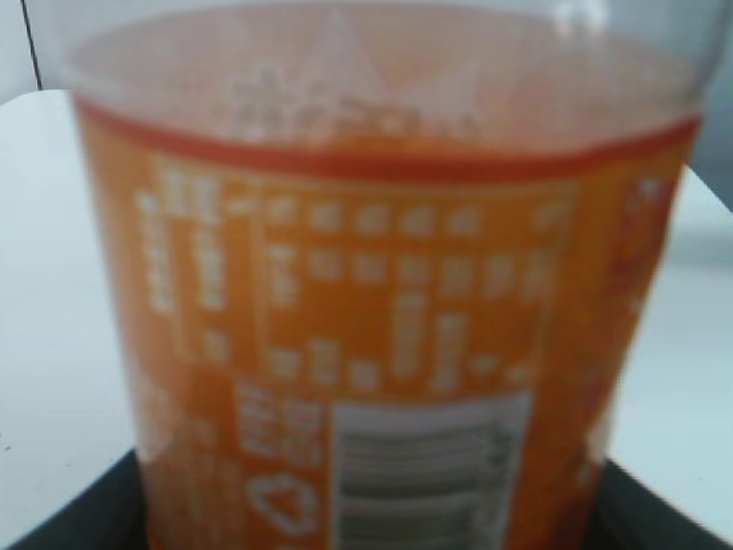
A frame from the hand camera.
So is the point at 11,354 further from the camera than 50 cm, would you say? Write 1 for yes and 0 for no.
0

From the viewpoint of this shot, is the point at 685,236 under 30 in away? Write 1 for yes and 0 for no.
1

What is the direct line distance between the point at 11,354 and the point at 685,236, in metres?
About 0.366 m

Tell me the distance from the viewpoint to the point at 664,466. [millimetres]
About 236 mm

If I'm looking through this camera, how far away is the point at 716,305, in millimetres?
About 333 mm

